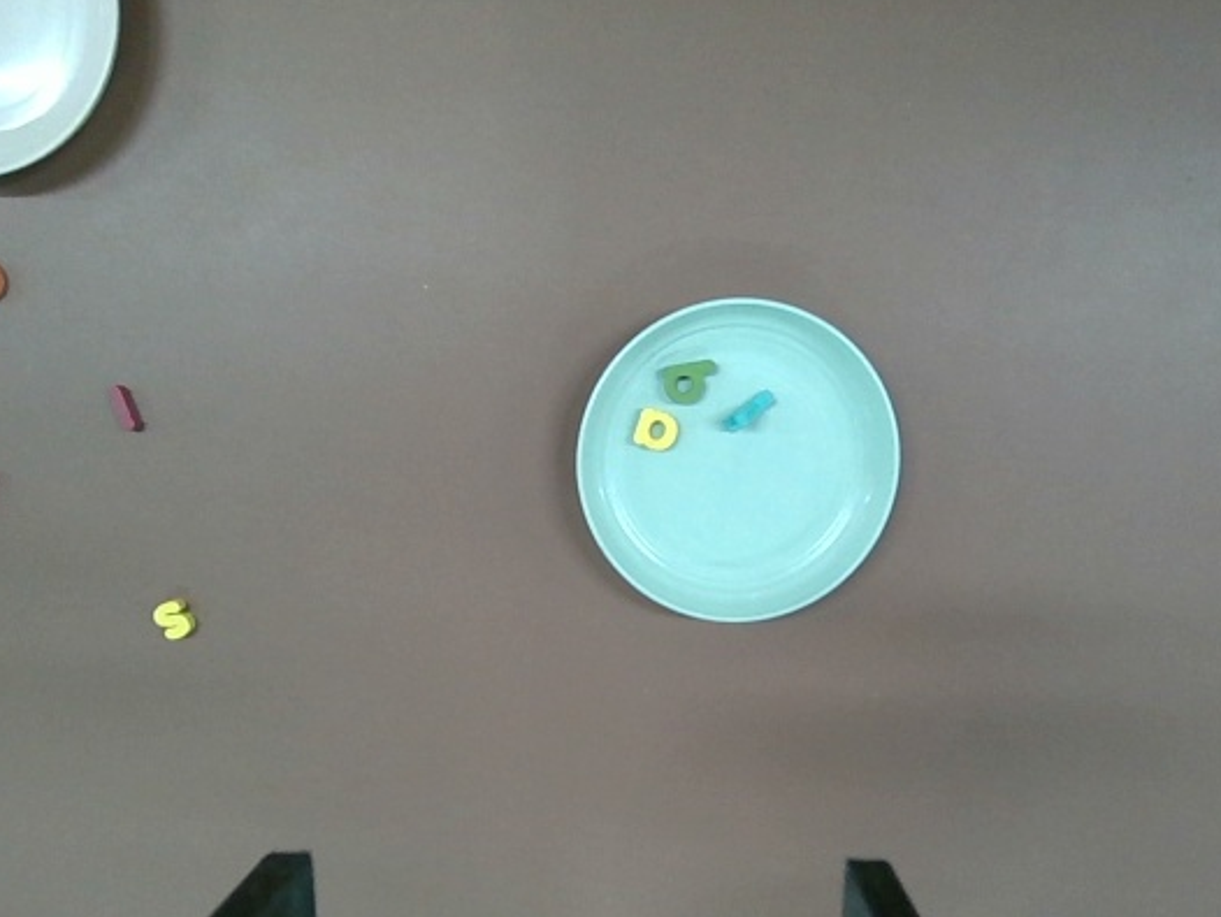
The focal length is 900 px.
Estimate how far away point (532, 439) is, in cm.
56.9
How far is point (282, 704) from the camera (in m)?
0.602
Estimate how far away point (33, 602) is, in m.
0.583
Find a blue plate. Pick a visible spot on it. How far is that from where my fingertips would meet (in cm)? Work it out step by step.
Where the fingertips would meet: at (587, 878), depth ≈ 16.4 cm
Blue plate: at (730, 525), depth ≈ 57.8 cm
Forward = object depth - fingertip depth = 57.8 - 16.4 = 41.4 cm
Right of the fingertips ≈ 6.4 cm
Down from the fingertips ≈ -7.6 cm
Distance = √(forward² + right² + down²) = √(41.4² + 6.4² + (-7.6)²) = 42.6 cm
